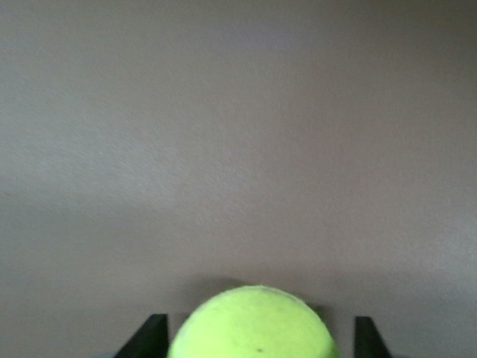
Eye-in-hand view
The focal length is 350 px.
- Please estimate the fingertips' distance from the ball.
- 4.3 centimeters
